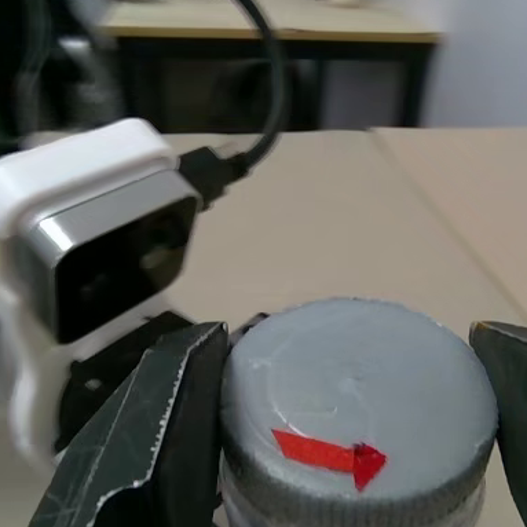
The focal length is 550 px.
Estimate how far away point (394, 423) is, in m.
0.08
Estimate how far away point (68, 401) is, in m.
0.16
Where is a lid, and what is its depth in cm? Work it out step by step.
Location: (354, 407)
Opposite edges: (222, 417), (497, 417)
Size in the image = 497 − 222 = 275 px
Real size ≈ 4.3 cm
Depth = focal length × real size ÷ size in the image = 550 × 4.3 ÷ 275 = 8.6 cm
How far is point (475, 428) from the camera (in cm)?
8.2
